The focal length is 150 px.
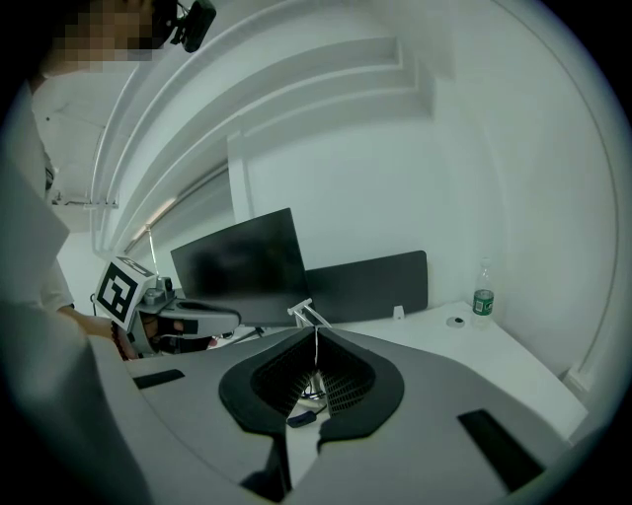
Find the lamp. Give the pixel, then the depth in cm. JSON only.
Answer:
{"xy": [301, 308], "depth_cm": 28.2}

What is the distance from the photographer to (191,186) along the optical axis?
93.8cm

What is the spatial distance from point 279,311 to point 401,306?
1.431 feet

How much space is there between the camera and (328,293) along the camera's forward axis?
552 millimetres

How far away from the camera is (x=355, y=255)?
1.858ft

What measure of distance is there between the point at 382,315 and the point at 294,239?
438 millimetres

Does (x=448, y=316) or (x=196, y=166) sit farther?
(x=196, y=166)

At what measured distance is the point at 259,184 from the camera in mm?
622

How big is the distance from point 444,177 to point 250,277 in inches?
31.64

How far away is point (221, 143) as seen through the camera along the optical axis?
2.165ft

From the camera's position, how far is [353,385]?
0.063 meters

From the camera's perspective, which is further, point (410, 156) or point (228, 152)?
point (228, 152)

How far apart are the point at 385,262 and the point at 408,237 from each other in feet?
0.469

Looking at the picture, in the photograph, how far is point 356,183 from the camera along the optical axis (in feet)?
1.740

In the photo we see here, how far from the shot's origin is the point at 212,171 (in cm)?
86.3

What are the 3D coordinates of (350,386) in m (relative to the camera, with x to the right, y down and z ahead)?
(0.018, 0.075, 0.065)

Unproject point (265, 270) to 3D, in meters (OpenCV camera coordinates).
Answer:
(-0.153, 0.057, 0.429)

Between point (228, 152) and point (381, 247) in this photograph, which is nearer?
point (381, 247)
